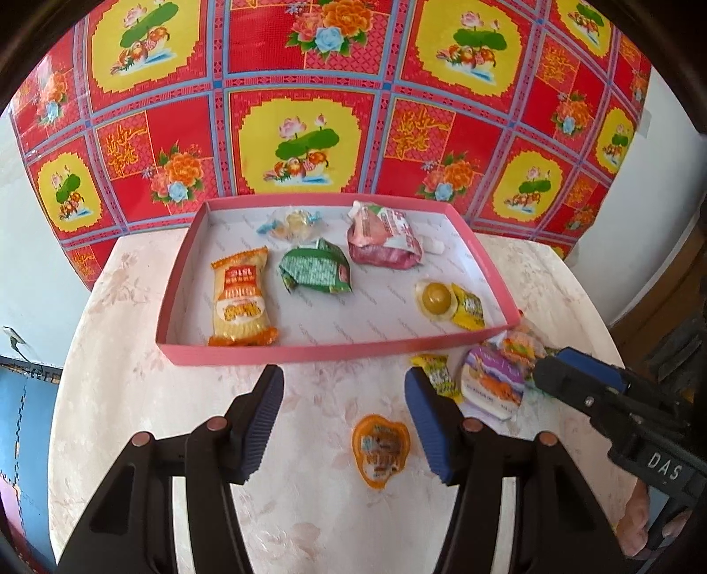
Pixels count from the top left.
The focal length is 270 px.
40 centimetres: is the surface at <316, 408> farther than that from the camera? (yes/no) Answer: no
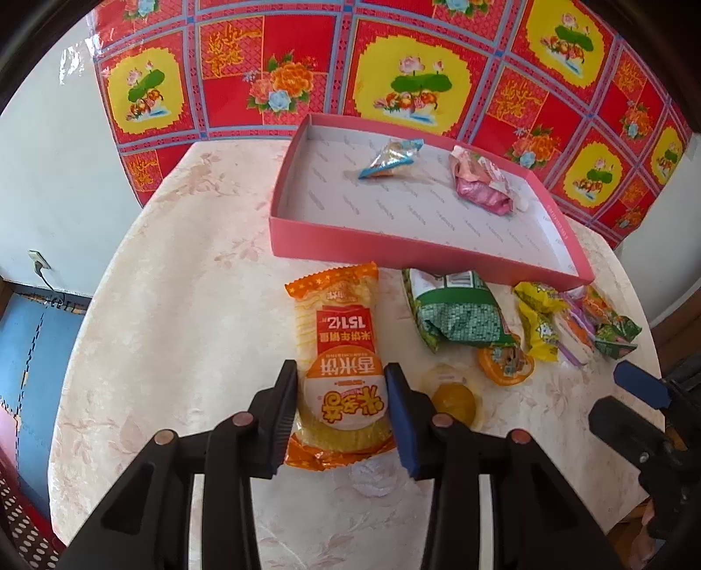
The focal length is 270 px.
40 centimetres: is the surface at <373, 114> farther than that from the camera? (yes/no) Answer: no
